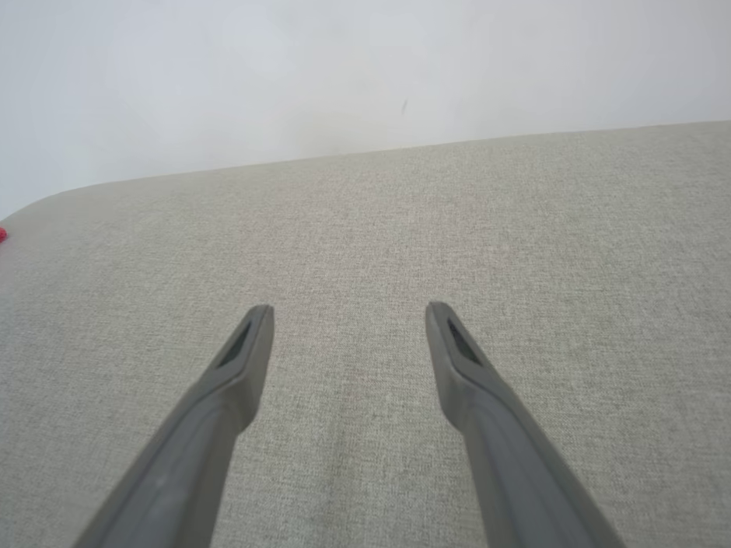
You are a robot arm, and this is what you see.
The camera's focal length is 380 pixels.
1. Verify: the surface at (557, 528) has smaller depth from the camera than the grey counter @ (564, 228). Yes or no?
yes
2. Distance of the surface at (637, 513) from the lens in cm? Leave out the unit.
12.2
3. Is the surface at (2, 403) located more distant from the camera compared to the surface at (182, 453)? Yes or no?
yes
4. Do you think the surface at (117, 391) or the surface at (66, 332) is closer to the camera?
surface at (117, 391)
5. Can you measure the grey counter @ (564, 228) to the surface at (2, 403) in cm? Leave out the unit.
35.8
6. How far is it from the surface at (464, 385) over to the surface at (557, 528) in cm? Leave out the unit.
3.2
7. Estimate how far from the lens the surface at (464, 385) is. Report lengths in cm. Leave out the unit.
8.0
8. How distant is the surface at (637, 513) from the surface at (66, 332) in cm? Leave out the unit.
32.4
